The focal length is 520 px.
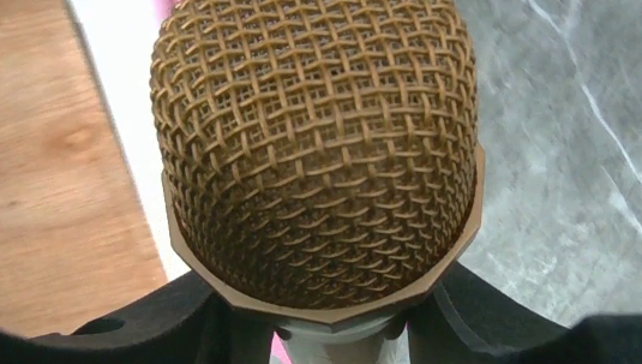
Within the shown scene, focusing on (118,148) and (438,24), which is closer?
(438,24)

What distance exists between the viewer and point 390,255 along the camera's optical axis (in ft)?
0.23

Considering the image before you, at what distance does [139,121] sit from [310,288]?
157 mm

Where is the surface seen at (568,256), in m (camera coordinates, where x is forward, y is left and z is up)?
(0.228, -0.111, -0.034)

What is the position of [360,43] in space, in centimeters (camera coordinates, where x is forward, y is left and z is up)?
(6.4, -0.5, 1.7)

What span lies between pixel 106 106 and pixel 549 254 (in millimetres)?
206

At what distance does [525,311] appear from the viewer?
0.08 meters

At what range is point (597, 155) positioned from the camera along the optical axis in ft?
0.69

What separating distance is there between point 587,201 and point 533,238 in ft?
0.09

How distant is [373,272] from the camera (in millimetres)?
72

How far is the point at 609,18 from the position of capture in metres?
0.19

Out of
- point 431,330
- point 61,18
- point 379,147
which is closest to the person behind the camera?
point 379,147

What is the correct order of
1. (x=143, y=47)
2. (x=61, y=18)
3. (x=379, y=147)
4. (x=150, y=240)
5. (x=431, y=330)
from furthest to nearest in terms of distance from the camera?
(x=150, y=240) → (x=61, y=18) → (x=143, y=47) → (x=431, y=330) → (x=379, y=147)

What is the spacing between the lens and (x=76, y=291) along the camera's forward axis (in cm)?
27.0

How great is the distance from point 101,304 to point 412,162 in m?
0.25

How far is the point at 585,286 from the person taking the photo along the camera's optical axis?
23.1cm

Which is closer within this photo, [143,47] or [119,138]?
[143,47]

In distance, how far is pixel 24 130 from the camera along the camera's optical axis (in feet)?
0.80

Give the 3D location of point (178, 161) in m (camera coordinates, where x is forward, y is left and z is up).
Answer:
(0.068, 0.018, 0.003)

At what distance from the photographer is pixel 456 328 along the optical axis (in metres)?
0.07

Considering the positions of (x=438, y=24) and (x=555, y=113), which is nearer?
(x=438, y=24)
